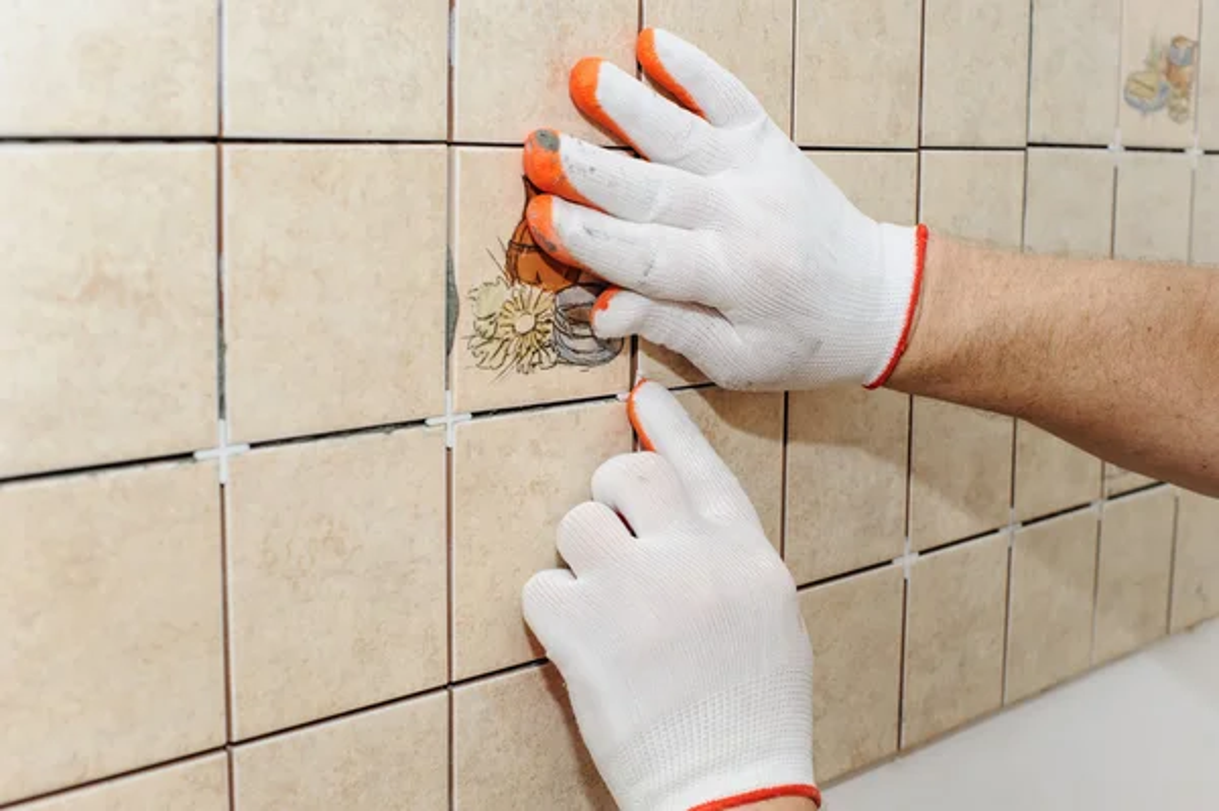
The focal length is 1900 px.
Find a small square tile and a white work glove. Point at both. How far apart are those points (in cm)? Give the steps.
Small square tile: at (334, 576), depth ≈ 72.5 cm
White work glove: at (720, 232), depth ≈ 76.1 cm
Difference in the image plane ≈ 20.1 cm
Depth difference = 76.1 − 72.5 = 3.6 cm
Total distance = √(difference in the image plane² + depth difference²) = √(20.1² + 3.6²) = 20.4 cm
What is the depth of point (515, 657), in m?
0.783
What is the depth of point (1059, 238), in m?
0.979
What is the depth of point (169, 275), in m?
0.671
